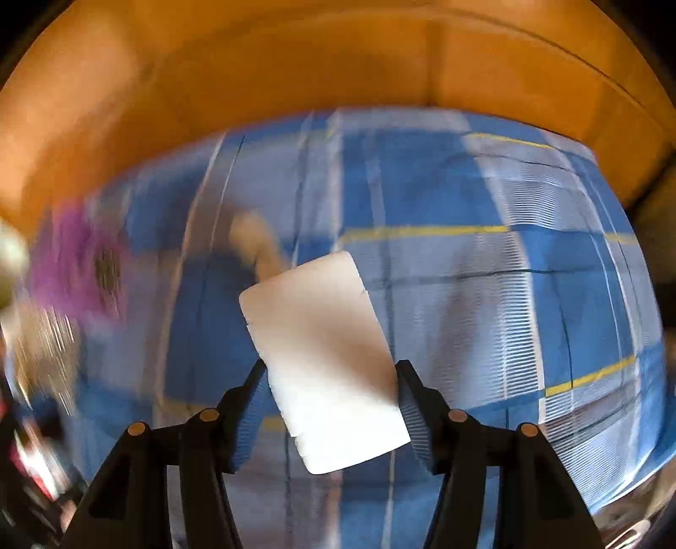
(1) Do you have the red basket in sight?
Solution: No
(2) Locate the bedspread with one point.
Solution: (486, 295)
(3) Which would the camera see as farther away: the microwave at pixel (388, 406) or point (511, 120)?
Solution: I don't see any microwave in this image.
